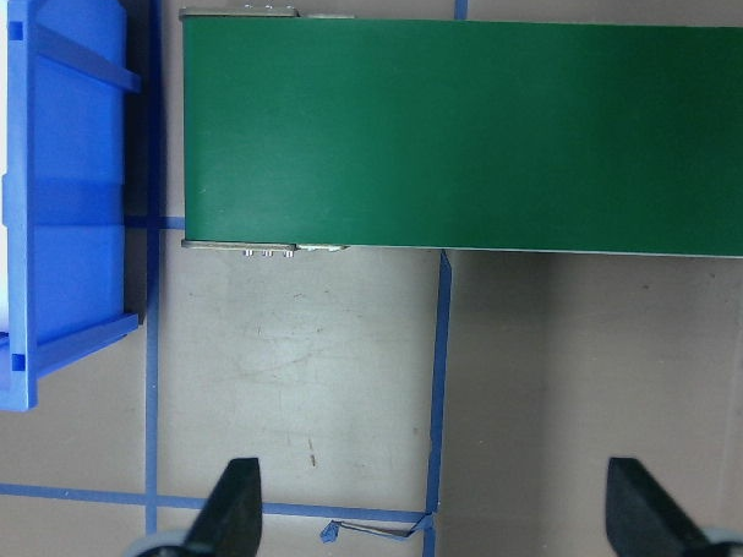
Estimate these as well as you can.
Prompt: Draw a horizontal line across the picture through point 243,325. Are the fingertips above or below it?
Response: Below

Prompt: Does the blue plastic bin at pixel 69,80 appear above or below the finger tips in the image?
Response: Above

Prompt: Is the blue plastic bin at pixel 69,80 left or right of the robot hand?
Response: Left

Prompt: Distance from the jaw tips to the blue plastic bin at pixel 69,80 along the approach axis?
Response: Approximately 223 millimetres

